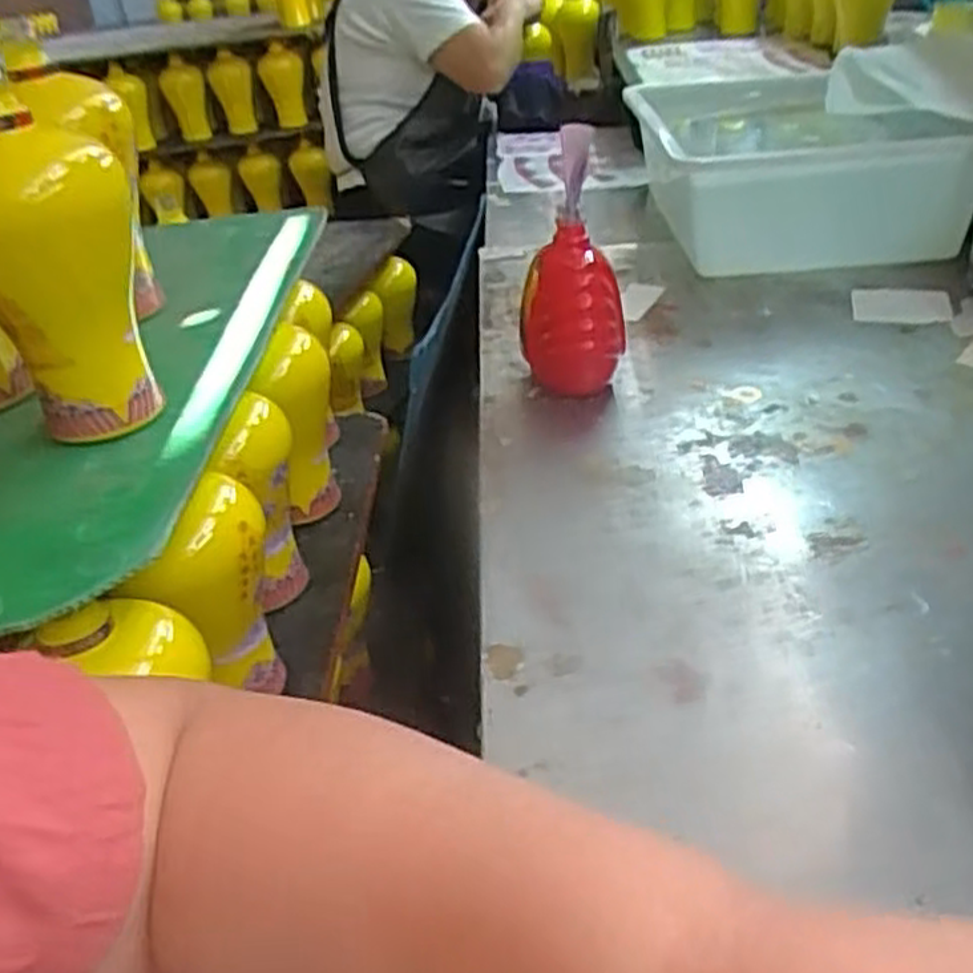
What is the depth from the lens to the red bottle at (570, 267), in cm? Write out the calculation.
Edge pixels: (563, 125), (584, 397)
Actual size across the view ≈ 24.3 cm
Apparent size = √((584 − 563)² + (397 − 125)²) = 273 px
Focal length ≈ 960 px
Distance = focal length × actual size ÷ apparent size = 960 × 24.3 ÷ 273 = 85.5 cm
